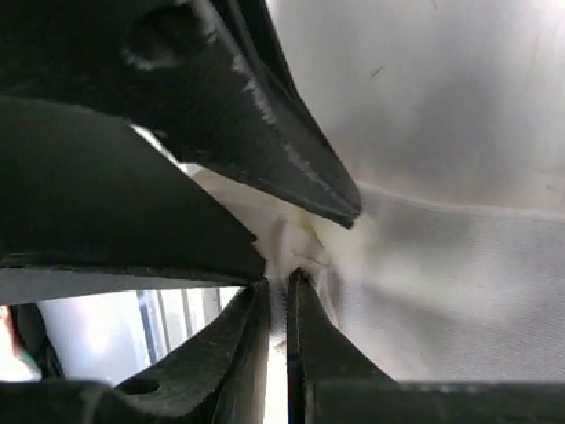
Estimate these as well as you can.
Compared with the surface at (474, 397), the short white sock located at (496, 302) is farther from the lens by eight centimetres.
